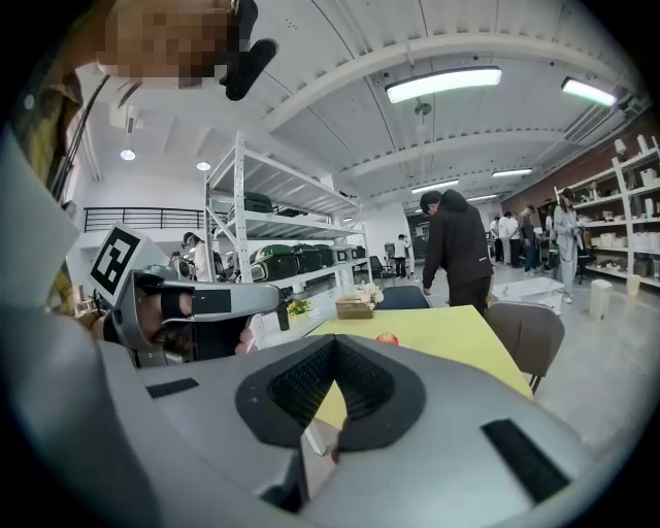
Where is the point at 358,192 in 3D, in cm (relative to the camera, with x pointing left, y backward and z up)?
(-72.4, -431.4, 198.5)

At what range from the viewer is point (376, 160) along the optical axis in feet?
8.889

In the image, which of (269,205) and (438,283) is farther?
(438,283)

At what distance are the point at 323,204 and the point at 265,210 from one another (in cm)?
114.6

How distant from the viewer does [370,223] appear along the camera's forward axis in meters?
6.037

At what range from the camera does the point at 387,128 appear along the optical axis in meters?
1.890

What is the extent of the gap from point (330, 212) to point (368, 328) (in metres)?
2.182

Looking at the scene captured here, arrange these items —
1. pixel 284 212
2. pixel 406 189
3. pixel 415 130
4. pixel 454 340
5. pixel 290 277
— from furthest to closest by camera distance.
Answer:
pixel 284 212 > pixel 406 189 > pixel 415 130 > pixel 290 277 > pixel 454 340

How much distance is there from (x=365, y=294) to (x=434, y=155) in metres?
3.546

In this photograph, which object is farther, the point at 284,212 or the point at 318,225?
the point at 284,212

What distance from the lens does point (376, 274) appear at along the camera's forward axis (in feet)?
13.366

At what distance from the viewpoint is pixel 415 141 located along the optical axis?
2199mm

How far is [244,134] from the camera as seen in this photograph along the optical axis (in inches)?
55.37

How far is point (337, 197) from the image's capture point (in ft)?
6.146

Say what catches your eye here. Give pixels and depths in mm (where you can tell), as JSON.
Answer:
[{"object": "apple", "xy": [386, 337], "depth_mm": 468}, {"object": "dark jacket", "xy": [454, 248]}]

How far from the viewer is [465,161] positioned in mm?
2644

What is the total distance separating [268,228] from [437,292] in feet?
11.997

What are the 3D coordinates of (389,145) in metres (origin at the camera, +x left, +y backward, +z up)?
(-1.001, -2.349, 2.056)
